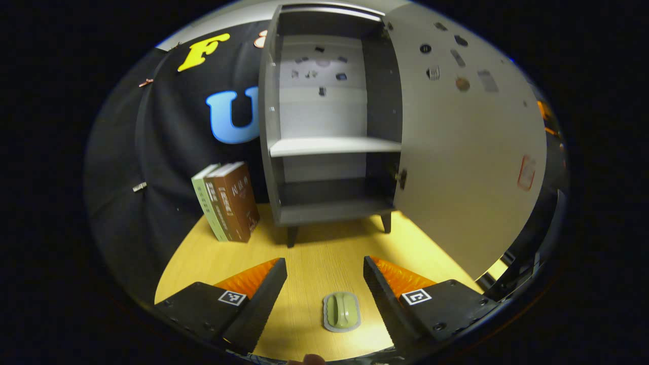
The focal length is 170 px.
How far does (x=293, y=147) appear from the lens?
14.92 inches

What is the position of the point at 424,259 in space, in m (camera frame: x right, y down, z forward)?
(0.304, 0.253, 0.370)

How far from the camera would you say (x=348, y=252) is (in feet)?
1.48

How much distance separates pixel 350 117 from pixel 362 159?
0.699 feet

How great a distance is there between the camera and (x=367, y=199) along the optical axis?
51.0 cm

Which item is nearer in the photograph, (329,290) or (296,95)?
(329,290)

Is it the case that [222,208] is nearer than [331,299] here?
No

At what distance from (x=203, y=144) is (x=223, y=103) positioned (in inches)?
9.60

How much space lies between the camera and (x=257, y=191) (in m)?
0.77

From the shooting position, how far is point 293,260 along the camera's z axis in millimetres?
425

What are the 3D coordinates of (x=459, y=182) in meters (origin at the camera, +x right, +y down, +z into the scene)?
(0.252, -0.008, 0.222)

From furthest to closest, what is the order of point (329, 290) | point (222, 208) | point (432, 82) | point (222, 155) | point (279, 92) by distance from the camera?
point (222, 155), point (279, 92), point (222, 208), point (329, 290), point (432, 82)

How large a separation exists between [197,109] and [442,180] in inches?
37.98

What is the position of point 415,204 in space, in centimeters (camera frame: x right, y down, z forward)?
(23.1, 5.2, 35.9)

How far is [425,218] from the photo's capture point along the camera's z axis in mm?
319

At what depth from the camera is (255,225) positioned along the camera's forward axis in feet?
1.92

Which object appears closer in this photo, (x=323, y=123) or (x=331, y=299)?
(x=331, y=299)

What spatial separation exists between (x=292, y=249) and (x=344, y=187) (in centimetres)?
31.7

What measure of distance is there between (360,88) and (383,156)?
1.187 feet

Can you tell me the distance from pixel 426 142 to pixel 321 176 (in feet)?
1.47

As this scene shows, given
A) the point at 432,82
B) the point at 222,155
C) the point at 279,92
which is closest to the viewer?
the point at 432,82

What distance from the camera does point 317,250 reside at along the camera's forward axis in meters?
0.47

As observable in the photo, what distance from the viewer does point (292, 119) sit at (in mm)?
571
